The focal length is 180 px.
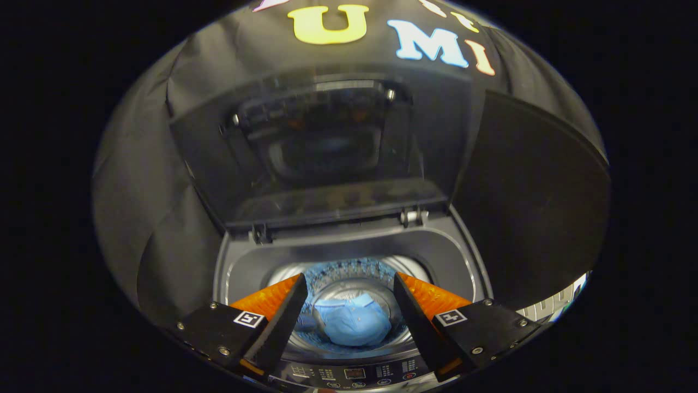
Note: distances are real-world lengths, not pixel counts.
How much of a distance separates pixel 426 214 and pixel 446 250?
64 mm

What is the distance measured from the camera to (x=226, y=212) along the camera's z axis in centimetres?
22.9

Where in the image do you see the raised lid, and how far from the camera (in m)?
(322, 158), 0.194 m

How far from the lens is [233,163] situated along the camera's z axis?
0.611ft

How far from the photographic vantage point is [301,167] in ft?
0.657

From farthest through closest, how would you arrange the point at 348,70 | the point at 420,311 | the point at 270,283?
the point at 270,283 → the point at 348,70 → the point at 420,311

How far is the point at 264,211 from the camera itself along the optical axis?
0.233 m

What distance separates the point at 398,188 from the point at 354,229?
8.3 centimetres

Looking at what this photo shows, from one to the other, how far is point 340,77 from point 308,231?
0.214 meters

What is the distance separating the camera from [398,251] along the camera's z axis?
9.68 inches

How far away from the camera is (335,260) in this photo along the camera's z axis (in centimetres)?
24.7

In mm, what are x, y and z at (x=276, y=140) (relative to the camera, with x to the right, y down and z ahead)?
(-86, -81, 174)

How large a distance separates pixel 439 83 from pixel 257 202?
0.286 metres

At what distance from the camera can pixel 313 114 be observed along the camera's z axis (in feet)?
0.517

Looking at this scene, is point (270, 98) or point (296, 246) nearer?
point (270, 98)

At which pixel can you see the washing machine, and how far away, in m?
(349, 251), 0.233 m

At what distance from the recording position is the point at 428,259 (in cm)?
23.7

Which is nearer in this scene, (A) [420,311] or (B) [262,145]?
(A) [420,311]

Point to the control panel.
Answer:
[355, 374]

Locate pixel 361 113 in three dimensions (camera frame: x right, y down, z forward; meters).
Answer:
(0.009, -0.106, 0.161)
